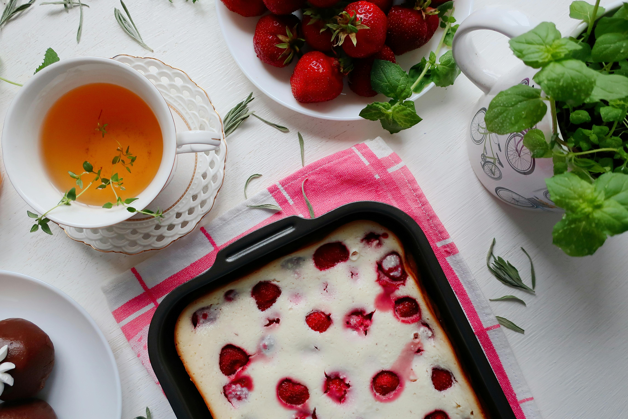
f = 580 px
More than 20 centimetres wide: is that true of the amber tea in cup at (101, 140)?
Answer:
no
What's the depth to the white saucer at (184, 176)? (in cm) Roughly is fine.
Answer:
40 centimetres
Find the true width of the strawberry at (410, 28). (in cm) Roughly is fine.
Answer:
3 centimetres
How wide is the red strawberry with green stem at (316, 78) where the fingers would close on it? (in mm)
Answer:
35 millimetres
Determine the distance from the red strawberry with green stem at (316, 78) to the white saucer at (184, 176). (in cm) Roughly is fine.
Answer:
11 centimetres
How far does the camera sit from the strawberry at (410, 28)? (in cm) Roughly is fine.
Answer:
39 centimetres
